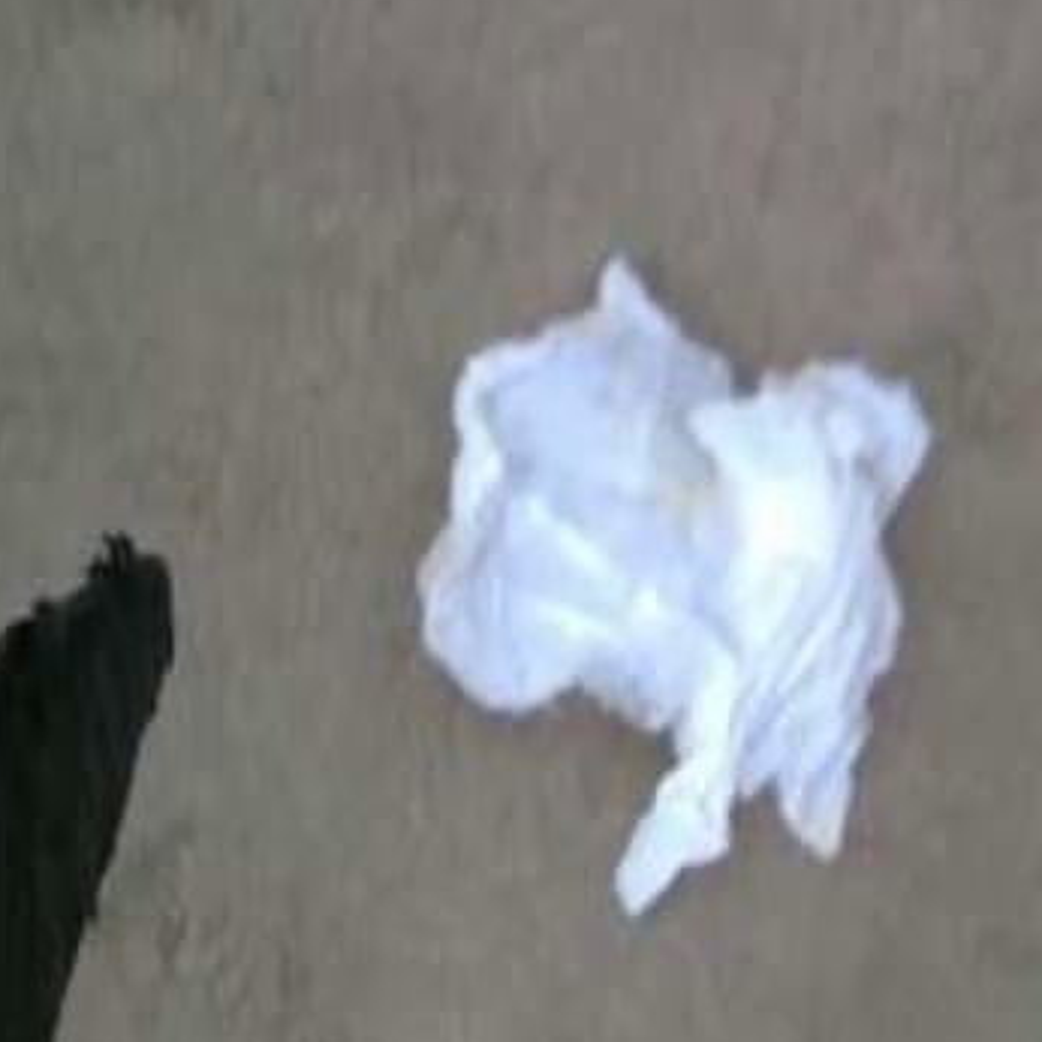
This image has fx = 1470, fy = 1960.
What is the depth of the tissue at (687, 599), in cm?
31.8
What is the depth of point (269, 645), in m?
0.332
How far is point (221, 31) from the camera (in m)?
0.372
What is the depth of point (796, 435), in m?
0.319
